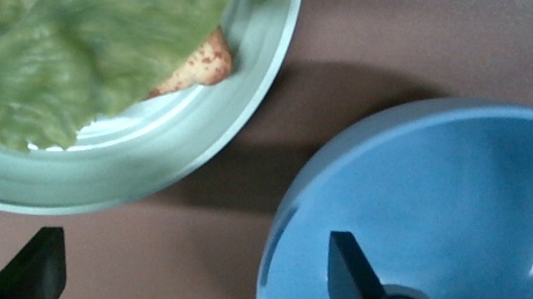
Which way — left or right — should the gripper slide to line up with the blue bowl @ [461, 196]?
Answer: Right
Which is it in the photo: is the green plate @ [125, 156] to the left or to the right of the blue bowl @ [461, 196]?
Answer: Left
